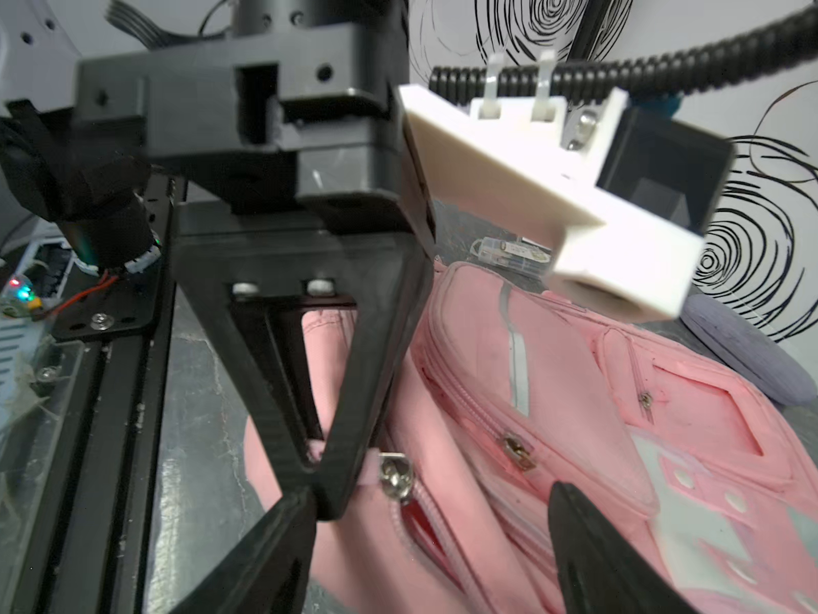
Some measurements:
TCP lateral offset to the bag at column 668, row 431: right by 22.2 cm
forward TCP travel left to the bag: 16.9 cm
